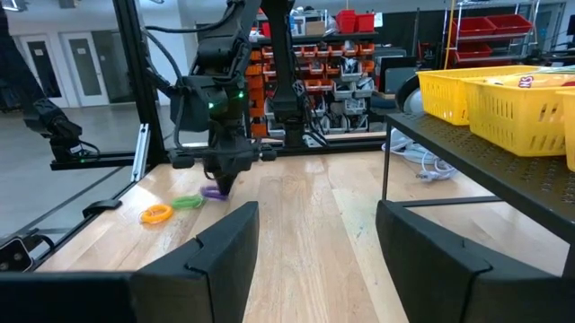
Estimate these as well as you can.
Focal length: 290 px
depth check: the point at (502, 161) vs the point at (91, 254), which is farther The point at (91, 254)
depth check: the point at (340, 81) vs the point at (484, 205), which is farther The point at (340, 81)
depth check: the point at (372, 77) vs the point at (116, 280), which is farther The point at (372, 77)
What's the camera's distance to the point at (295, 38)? Approximately 218.8 cm
